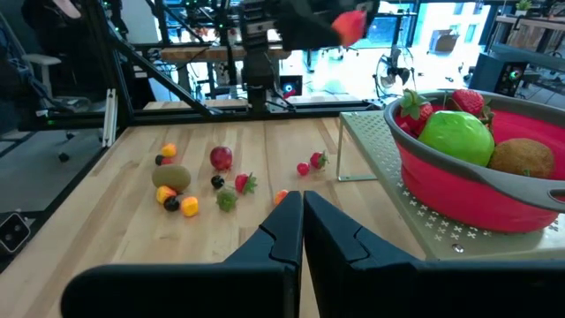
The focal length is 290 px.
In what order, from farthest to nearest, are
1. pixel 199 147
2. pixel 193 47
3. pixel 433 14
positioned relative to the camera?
pixel 433 14, pixel 193 47, pixel 199 147

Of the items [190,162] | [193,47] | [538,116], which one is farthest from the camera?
[193,47]

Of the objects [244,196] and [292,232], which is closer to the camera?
[292,232]

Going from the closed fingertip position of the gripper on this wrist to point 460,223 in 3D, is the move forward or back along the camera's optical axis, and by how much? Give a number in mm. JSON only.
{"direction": "forward", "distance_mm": 156}

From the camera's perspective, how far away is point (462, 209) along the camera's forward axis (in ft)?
0.808

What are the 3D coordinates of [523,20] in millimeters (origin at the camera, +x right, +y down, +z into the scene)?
(2443, -1387, 2867)

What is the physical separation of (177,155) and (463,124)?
1.812 feet

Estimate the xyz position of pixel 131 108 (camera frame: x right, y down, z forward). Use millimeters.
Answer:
(-407, -137, 775)

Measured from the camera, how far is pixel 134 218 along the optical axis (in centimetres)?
47.3

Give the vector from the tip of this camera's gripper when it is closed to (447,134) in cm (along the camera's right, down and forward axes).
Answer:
(14.7, -4.1, 16.3)

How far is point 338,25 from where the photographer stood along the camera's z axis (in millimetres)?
285

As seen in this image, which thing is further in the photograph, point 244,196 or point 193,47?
point 193,47

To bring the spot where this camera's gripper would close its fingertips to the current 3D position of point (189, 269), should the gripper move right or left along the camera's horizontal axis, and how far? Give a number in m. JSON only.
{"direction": "left", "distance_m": 0.022}

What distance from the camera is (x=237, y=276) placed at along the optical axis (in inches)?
1.38

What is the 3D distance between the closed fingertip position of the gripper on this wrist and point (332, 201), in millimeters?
409

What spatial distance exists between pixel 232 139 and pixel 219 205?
0.853ft

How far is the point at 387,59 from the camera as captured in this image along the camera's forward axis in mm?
3348

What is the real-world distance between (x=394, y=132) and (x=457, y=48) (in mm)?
4294

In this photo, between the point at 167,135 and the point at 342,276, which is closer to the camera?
the point at 342,276

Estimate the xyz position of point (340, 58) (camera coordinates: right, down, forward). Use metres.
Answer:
(0.789, -1.337, 3.845)

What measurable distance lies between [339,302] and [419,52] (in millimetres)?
4410

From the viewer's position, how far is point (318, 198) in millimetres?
98

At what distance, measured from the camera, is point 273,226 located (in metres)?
0.076

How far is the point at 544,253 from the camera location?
23.8 cm

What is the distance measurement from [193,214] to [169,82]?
1.357 ft

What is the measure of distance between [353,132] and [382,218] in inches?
5.98

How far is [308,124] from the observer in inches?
30.84
